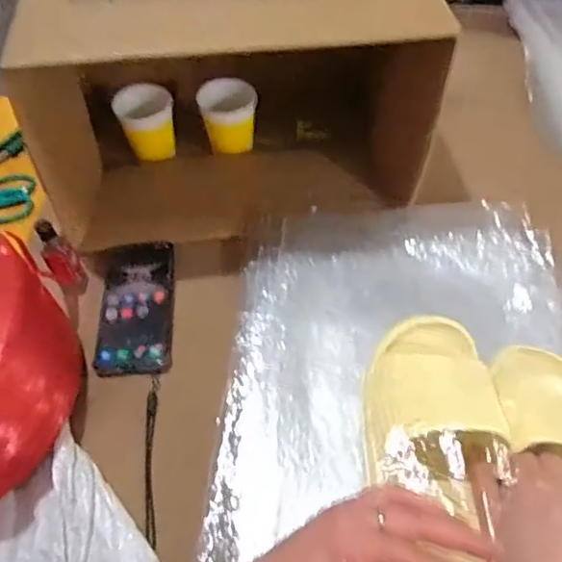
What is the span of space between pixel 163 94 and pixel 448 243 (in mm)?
395

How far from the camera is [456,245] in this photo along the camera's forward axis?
64.2 centimetres

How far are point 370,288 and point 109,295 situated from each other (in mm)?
286

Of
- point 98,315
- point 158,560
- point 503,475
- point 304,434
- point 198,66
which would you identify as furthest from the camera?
point 198,66

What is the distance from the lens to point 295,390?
1.774ft

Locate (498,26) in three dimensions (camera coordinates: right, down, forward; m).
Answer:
(0.379, -0.444, 0.978)

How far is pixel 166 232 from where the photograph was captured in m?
0.729

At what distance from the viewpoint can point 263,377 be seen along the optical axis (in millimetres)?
547

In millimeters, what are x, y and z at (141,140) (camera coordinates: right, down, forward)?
(-174, -176, 703)

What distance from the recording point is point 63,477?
1.589 ft

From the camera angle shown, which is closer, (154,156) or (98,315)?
(98,315)

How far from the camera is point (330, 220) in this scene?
26.16 inches

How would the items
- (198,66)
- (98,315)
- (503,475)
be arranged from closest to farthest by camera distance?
(503,475) → (98,315) → (198,66)

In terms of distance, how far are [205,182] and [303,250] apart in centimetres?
20.6

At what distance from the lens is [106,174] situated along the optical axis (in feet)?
2.353

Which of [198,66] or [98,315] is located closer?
[98,315]

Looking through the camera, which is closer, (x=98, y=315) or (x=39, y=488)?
(x=39, y=488)

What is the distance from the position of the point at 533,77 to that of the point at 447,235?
0.398 m

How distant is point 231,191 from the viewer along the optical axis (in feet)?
2.505

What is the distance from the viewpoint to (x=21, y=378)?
0.456 m

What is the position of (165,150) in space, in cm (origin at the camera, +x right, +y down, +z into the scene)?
(-15.1, -17.0, 72.9)

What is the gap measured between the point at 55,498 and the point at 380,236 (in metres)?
0.427

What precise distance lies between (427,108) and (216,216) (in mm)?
307
